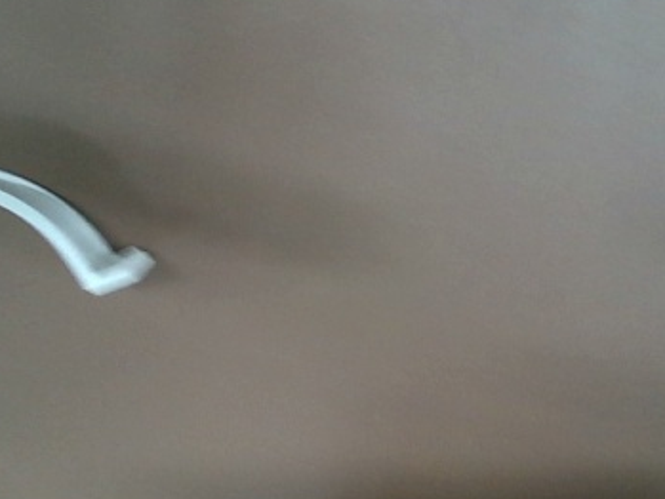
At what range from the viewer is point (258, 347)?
40.2 cm

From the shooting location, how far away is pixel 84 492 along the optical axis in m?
0.437

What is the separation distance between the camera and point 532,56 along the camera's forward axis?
34.7cm

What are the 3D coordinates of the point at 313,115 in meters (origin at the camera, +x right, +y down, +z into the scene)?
(-0.009, -0.065, 0.359)

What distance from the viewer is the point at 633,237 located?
0.377 m

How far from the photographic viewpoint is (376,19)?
343 millimetres

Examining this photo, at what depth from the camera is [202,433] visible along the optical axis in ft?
1.384

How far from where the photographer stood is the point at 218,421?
419 millimetres

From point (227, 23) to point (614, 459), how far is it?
1.054ft

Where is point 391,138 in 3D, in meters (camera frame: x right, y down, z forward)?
(0.029, -0.055, 0.362)

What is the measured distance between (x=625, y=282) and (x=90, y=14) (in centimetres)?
29.9

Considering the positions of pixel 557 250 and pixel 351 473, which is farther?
pixel 351 473

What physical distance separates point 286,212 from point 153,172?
0.226 ft

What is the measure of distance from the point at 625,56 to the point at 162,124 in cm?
22.4

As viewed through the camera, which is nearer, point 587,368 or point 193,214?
point 193,214

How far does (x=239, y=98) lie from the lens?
1.169 ft

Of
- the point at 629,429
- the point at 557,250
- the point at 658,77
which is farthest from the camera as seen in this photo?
the point at 629,429

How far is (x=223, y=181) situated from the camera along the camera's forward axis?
371mm

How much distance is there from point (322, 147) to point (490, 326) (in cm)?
13.2

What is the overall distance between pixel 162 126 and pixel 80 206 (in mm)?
61

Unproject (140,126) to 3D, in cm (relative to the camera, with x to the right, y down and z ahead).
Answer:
(-9.4, -6.0, 36.2)

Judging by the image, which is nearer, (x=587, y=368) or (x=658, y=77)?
(x=658, y=77)

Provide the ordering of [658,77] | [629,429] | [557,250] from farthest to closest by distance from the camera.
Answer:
[629,429], [557,250], [658,77]
